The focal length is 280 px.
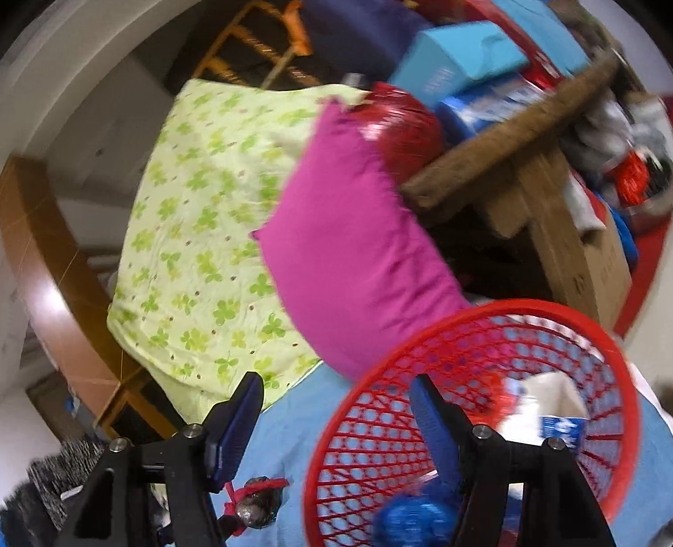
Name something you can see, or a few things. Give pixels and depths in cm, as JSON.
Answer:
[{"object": "ribbon-tied trash", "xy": [257, 506], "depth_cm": 30.8}, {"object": "wooden shelf", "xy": [521, 135], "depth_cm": 30.8}]

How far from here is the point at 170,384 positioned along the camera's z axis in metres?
1.068

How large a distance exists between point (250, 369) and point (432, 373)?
2.786 ft

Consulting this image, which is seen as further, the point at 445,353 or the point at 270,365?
the point at 270,365

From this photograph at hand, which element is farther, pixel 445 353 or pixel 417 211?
pixel 417 211

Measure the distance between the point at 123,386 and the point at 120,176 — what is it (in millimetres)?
2882

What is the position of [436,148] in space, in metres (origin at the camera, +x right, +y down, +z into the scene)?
(0.154, -0.197, 0.376)

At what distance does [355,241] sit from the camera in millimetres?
293

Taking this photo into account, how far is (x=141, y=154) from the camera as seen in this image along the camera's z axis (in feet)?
8.289

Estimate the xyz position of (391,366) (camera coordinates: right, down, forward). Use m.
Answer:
(0.055, 0.091, 0.256)

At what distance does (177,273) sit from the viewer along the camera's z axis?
108.5 cm

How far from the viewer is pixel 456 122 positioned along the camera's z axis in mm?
382

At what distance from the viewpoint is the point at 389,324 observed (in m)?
0.302

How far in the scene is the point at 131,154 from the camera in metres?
2.371

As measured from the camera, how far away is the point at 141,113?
6.794 feet

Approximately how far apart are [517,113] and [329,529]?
57.1 centimetres

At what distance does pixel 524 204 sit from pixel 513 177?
4.8 centimetres
